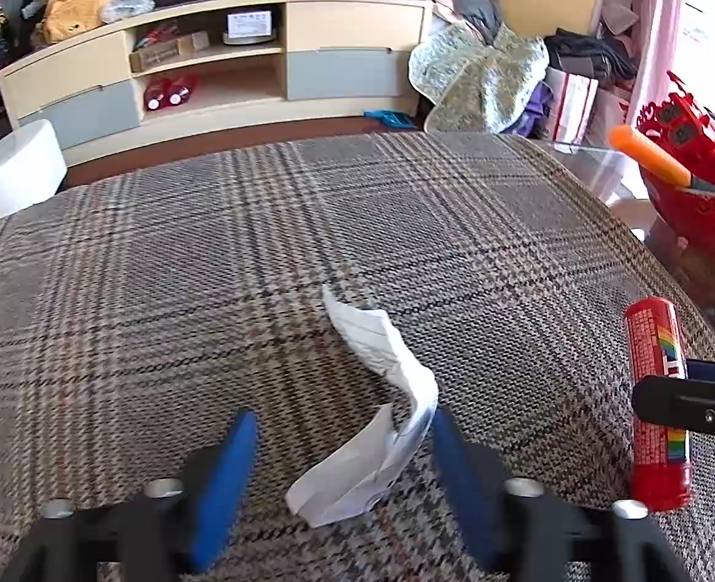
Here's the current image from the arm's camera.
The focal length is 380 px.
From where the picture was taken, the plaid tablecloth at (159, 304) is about 17 cm away.
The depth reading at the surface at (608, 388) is 15 cm.
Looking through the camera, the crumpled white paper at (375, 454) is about 11 cm away.
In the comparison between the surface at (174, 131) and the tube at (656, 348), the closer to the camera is the tube at (656, 348).
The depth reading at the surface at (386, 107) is 128 cm.
